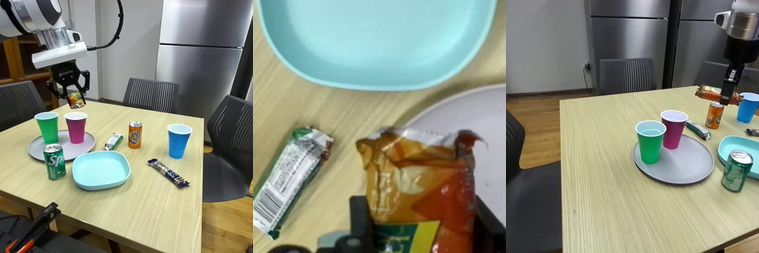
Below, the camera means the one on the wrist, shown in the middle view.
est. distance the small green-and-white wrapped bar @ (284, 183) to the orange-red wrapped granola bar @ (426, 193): 26.0 cm
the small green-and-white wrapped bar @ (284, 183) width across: 3.9 cm
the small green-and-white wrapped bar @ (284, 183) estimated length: 11.8 cm
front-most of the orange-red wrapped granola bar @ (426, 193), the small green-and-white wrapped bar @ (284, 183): the orange-red wrapped granola bar
